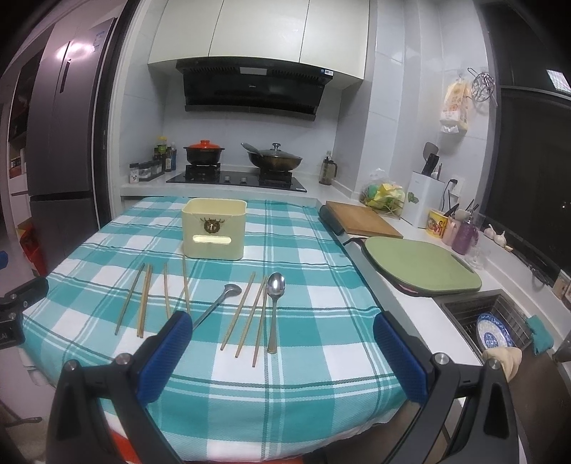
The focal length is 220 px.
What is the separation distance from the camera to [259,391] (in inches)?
10.05

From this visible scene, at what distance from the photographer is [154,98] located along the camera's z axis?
985 mm

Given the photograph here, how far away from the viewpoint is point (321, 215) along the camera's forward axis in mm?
904

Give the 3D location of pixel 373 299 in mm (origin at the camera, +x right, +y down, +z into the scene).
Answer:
(215, 124, 472)

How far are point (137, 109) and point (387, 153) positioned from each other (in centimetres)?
141.8

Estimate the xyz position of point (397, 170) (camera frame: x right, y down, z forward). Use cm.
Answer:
(61.5, -40.7, 99.9)

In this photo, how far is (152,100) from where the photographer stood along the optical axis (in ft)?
3.20

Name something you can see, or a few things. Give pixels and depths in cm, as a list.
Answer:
- small spoon (218, 303): 40.5 cm
- green mat (421, 266): 49.9 cm
- large spoon (275, 307): 41.9 cm
- sink (465, 312): 35.5 cm
- wooden cutting board (360, 220): 75.2 cm
- box (214, 228): 50.6 cm

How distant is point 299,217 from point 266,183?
36.2 centimetres

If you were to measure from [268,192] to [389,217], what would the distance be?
1.924 ft

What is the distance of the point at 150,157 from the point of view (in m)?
1.17

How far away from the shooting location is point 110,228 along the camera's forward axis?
609mm

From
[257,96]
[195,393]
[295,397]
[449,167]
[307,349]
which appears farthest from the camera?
[257,96]

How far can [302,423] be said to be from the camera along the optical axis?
22.9 centimetres

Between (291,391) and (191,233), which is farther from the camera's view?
(191,233)

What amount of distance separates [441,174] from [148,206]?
1.39m

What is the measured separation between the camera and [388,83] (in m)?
0.83

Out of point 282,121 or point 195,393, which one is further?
point 282,121
